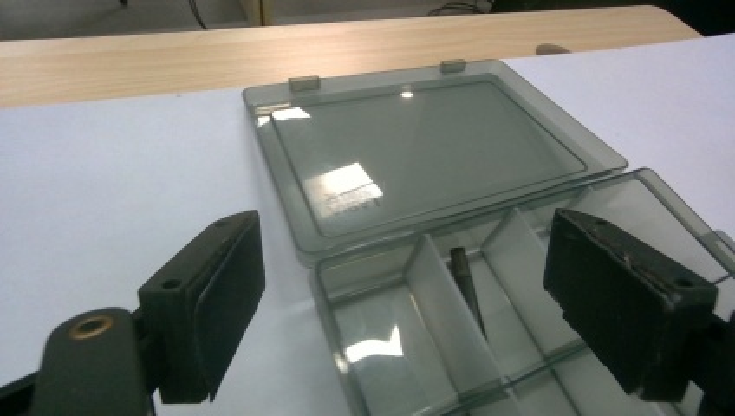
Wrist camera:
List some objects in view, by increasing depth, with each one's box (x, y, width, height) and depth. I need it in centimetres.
white paper sheet: [0, 36, 735, 378], 18.8 cm
clear plastic compartment box: [244, 61, 491, 355], 22.0 cm

